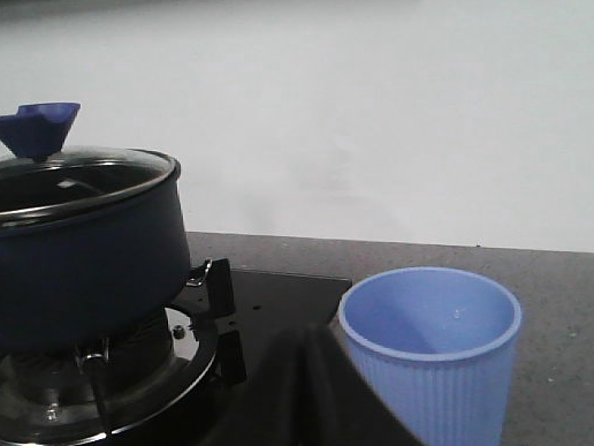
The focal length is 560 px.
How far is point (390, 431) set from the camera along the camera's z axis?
75 millimetres

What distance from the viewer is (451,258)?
0.543 m

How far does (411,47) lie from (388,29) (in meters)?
0.028

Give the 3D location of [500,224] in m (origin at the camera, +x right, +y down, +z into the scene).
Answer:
(0.201, 0.001, 0.556)

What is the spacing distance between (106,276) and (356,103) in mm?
322

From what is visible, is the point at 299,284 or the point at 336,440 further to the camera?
the point at 299,284

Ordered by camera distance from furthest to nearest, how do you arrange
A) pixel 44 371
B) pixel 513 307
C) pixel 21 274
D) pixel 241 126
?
1. pixel 241 126
2. pixel 44 371
3. pixel 21 274
4. pixel 513 307

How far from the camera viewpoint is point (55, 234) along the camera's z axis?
1.012 feet

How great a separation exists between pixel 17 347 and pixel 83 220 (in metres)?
0.086

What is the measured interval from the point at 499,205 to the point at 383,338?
0.998ft

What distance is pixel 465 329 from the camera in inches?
11.37

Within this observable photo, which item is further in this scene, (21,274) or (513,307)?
(21,274)

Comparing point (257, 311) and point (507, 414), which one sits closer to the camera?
point (507, 414)

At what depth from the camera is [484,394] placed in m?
0.234

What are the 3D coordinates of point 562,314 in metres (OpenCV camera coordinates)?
(0.207, 0.071, 0.441)

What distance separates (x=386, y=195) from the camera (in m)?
0.585

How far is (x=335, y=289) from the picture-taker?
49.9cm

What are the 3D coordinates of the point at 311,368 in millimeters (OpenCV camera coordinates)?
(2, 24, 94)

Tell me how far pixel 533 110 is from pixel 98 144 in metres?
0.485

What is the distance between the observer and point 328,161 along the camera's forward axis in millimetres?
592

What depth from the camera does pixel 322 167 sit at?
596 millimetres

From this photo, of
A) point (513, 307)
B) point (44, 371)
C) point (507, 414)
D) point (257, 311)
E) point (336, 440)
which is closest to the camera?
point (336, 440)

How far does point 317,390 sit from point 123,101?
0.618m
